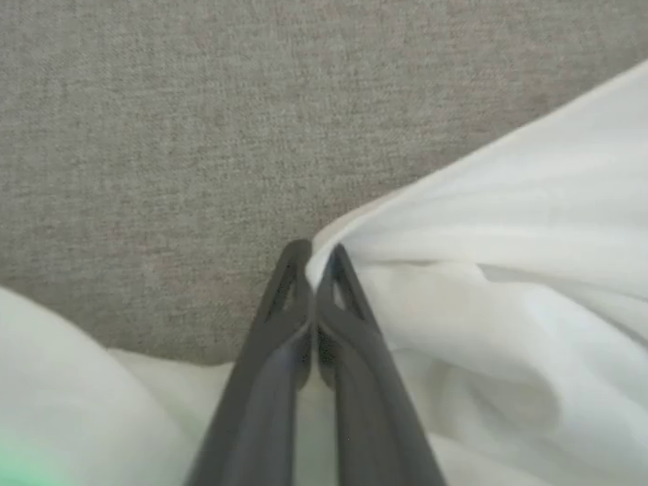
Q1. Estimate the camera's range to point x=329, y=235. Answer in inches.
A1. 4.2

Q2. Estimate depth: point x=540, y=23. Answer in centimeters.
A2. 12.2

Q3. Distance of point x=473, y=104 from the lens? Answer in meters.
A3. 0.118

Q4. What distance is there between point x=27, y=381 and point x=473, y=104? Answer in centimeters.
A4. 12.5

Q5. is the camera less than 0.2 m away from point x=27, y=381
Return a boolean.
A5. True

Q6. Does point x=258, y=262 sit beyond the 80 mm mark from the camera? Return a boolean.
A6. True

